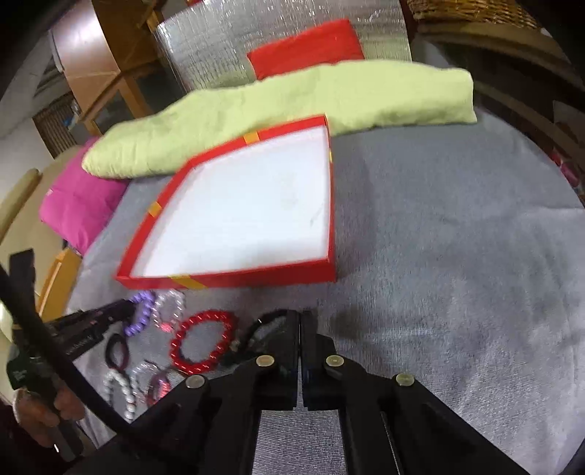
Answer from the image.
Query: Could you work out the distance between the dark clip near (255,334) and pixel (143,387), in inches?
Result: 5.2
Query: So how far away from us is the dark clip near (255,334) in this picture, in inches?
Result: 6.0
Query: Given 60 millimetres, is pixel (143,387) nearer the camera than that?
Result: No.
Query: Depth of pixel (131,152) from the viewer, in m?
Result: 0.351
